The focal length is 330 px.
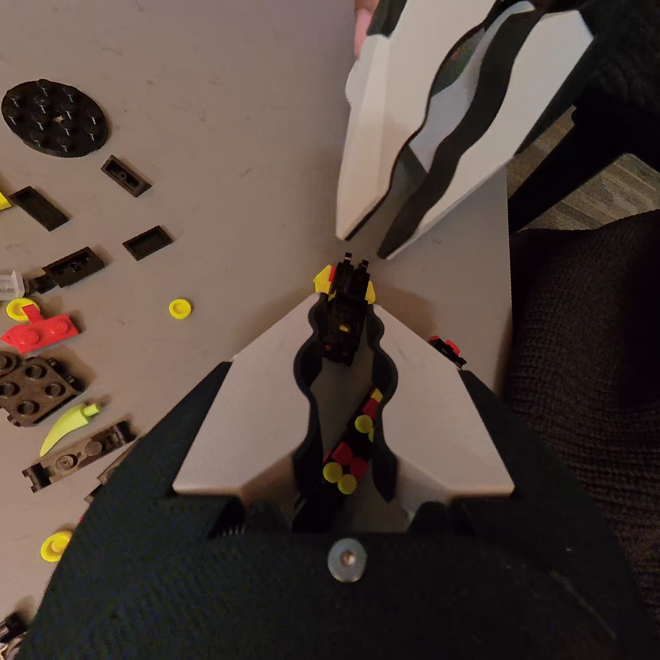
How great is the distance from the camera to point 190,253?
0.486 feet

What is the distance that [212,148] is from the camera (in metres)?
0.164

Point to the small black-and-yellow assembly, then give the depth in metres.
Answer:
(343, 316), 0.148 metres

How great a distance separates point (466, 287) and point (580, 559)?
17.0 cm

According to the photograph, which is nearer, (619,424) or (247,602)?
(247,602)

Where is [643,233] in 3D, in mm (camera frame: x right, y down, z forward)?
(205, -62, 201)

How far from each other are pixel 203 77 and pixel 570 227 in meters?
1.877

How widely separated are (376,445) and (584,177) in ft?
1.292

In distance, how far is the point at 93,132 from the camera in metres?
0.142

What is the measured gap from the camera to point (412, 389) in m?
0.085

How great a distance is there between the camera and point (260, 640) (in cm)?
4.3

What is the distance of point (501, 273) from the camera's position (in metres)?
0.214

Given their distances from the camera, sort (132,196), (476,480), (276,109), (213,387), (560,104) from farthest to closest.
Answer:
(276,109) → (132,196) → (560,104) → (213,387) → (476,480)

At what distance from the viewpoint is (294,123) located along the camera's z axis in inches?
7.26

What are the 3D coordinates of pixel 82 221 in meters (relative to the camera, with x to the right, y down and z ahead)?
(-0.095, -0.042, 0.137)

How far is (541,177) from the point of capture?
344 millimetres

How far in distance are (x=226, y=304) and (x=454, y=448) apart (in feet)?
0.368

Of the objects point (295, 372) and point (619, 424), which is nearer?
point (295, 372)
